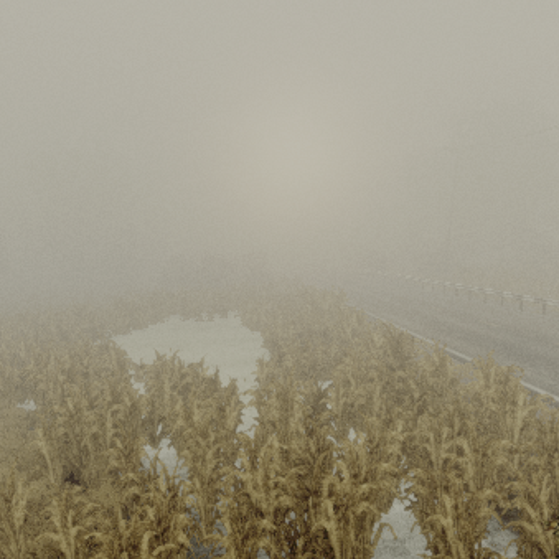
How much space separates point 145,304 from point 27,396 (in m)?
19.4

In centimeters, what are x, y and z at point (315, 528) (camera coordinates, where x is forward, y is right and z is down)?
(606, 44, 304)

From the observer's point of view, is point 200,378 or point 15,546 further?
point 200,378

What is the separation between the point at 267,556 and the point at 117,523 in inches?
95.2

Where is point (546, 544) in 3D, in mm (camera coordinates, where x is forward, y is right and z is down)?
(6185, 3345, 3335)

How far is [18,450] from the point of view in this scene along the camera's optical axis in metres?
11.9

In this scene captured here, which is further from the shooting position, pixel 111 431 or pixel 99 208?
pixel 99 208

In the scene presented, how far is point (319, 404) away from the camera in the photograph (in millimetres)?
12546

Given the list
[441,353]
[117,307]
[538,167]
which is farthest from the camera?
[538,167]

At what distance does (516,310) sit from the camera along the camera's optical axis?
90.9 ft

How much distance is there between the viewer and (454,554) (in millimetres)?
6381

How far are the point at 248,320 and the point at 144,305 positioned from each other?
25.9 ft

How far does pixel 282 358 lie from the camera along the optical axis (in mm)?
18034

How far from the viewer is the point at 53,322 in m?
27.5

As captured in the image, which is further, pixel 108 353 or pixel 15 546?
pixel 108 353

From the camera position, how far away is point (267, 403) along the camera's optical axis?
11.3 meters

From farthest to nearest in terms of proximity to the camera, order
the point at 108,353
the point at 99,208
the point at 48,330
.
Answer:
1. the point at 99,208
2. the point at 48,330
3. the point at 108,353

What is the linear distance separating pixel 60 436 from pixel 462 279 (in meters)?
33.4

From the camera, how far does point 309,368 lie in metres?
17.2

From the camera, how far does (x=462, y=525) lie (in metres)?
5.92

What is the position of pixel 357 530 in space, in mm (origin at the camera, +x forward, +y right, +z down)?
(6832, 1062, 3454)
